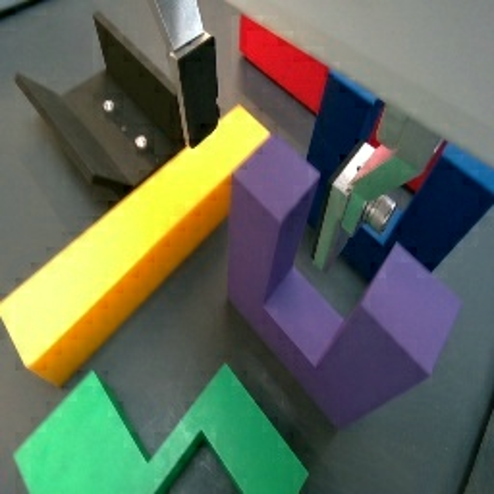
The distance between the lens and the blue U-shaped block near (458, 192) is 15.4 cm.
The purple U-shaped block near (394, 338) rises 10.0 cm from the table.
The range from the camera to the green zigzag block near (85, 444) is 15.1 cm.
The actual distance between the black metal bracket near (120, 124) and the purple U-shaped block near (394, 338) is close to 26.5 cm.
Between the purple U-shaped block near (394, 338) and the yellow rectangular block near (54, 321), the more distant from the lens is the yellow rectangular block.
